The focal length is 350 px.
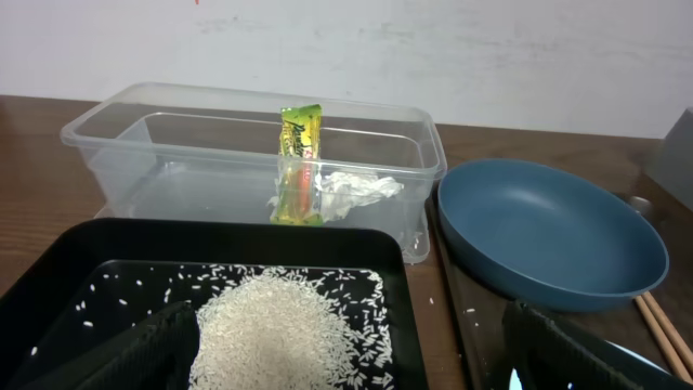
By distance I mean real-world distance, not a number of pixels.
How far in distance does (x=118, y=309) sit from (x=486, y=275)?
300mm

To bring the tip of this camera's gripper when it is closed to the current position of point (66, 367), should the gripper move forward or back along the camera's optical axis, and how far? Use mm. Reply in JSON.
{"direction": "back", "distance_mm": 35}

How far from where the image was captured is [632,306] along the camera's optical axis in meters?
0.309

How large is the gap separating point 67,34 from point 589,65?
0.823 m

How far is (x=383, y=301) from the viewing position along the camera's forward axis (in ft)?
0.965

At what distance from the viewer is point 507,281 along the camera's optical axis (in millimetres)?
289

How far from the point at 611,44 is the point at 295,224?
1.920ft

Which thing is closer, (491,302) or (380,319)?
(380,319)

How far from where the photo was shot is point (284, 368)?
0.784 ft

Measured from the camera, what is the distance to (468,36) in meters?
0.540

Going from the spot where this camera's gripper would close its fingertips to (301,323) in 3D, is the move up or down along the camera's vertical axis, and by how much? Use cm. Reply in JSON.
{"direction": "down", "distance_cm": 6.3}

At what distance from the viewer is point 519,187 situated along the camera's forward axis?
0.420 meters

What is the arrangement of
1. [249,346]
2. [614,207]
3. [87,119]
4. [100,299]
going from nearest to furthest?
[249,346], [100,299], [87,119], [614,207]

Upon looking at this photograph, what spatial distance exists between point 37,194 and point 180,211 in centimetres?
18.6

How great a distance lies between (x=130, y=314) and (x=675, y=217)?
0.578m

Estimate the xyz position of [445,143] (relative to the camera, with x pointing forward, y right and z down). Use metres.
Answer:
(0.558, 0.153, -0.082)

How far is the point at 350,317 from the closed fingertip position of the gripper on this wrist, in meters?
0.194

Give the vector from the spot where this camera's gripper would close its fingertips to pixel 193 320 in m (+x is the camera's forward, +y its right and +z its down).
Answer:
(-0.001, -0.041, 0.000)

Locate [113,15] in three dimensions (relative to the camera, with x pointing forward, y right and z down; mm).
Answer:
(518, -352, -268)

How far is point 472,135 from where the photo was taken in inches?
23.21

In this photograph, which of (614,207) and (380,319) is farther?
(614,207)

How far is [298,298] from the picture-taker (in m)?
0.286

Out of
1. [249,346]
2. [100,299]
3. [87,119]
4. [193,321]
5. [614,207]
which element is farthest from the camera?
[614,207]

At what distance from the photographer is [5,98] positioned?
0.573 meters

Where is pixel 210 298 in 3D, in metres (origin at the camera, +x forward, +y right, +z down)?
(0.283, -0.112, 0.083)

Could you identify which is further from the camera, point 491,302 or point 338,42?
point 338,42

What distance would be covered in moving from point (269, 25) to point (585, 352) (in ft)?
1.866
